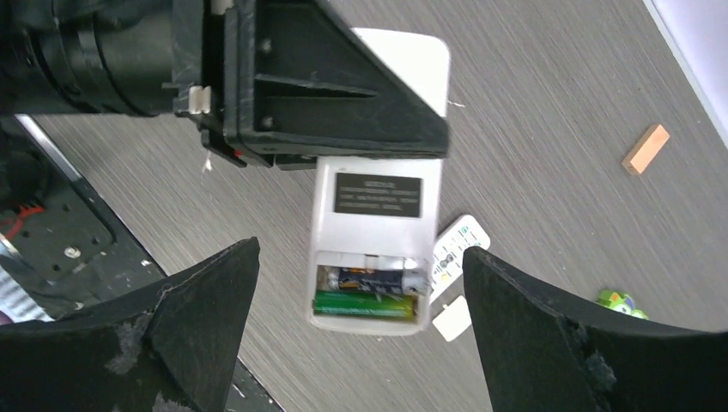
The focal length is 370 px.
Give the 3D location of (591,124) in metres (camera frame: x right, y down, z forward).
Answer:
(0.303, -0.111, 0.496)

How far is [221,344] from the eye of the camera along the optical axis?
0.368 ft

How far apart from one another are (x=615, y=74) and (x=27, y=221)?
2.315ft

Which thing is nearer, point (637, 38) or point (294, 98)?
point (294, 98)

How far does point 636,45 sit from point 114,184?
678 mm

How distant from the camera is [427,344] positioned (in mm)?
440

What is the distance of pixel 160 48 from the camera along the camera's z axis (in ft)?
0.46

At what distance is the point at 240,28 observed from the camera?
0.430 feet

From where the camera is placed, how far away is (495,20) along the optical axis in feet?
1.52

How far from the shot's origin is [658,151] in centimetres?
50.4

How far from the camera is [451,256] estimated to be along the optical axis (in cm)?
42.4

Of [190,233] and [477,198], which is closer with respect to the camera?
[190,233]

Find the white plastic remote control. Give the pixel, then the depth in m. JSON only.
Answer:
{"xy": [378, 172], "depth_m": 0.157}

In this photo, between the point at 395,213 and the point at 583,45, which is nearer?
the point at 395,213

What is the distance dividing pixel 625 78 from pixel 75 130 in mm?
669

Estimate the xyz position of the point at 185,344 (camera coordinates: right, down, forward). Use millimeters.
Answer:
(-44, 33, 90)

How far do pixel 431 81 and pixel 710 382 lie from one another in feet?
0.46

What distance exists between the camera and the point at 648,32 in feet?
1.71
